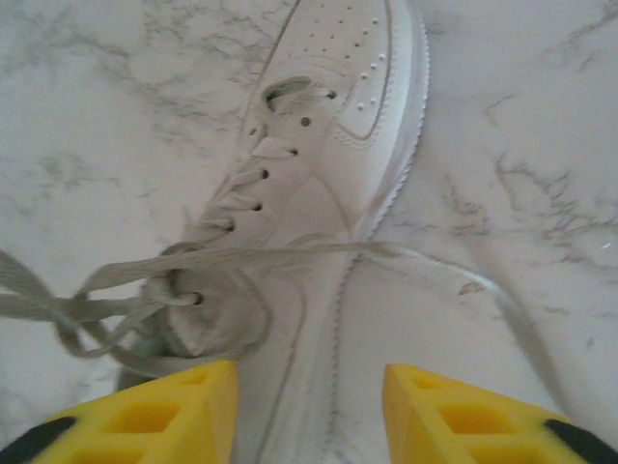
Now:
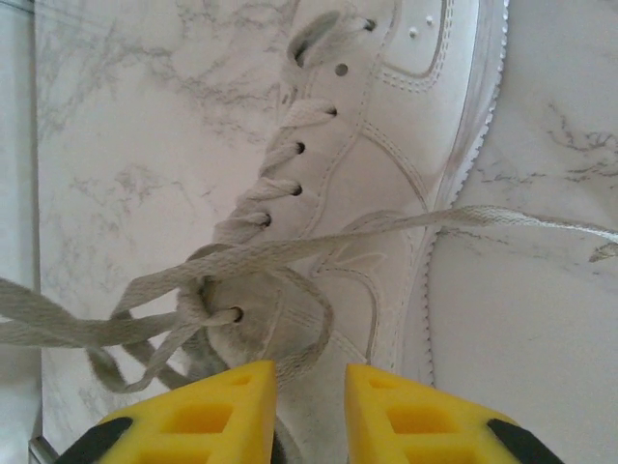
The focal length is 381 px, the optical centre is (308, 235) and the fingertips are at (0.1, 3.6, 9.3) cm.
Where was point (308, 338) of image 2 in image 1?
[252, 325]
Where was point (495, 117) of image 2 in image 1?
[408, 178]
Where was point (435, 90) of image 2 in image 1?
[370, 151]
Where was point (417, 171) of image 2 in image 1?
[349, 208]
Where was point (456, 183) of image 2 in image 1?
[374, 222]
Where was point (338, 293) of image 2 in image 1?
[277, 292]
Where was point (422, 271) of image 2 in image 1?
[338, 289]
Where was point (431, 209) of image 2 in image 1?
[354, 238]
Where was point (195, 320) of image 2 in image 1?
[162, 299]
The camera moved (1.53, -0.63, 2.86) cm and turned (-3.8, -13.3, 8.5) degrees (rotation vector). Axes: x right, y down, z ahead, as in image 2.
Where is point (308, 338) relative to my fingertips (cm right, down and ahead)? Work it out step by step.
In image 1: (252, 325)
Lens distortion: small
Without the rotation = (252, 325) rotated by (3.8, 13.3, -8.5) degrees = (353, 299)
Shift in x = 353 - 308 = 45 px
Pixels from centre = 353 - 308 = 45 px
Depth = (focal length * move right - pixels from centre * move ahead) / shift = (381 * 1.53 - 45 * 2.86) / 45 = (582.93 - 128.7) / 45 = 454.23 / 45 = 10.1 cm
Right of the camera = (x - centre x) * depth / focal length = (308 - 308) * 10.1 / 381 = 0.0 cm
Down from the camera = (y - centre y) * depth / focal length = (338 - 235) * 10.1 / 381 = 2.7 cm
From the fingertips = (right, down, depth) - fingertips = (0.0, 2.7, 10.1) - (0.1, 3.6, 9.3) = (-0.1, -0.9, 0.8) cm
Between the fingers? maybe
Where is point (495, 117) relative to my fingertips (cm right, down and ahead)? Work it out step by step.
In image 1: (408, 178)
Lens distortion: small
Without the rotation = (408, 178) rotated by (3.8, 13.3, -8.5) degrees = (500, 122)
Shift in x = 500 - 495 = 5 px, too small to triangulate
Depth by eye ≈ 15.1 cm
Right of the camera = (x - centre x) * depth / focal length = (495 - 308) * 15.1 / 381 = 7.4 cm
Down from the camera = (y - centre y) * depth / focal length = (117 - 235) * 15.1 / 381 = -4.7 cm
From the fingertips = (right, down, depth) - fingertips = (7.4, -4.7, 15.1) - (0.1, 3.6, 9.3) = (7.3, -8.3, 5.8) cm
Between the fingers? no
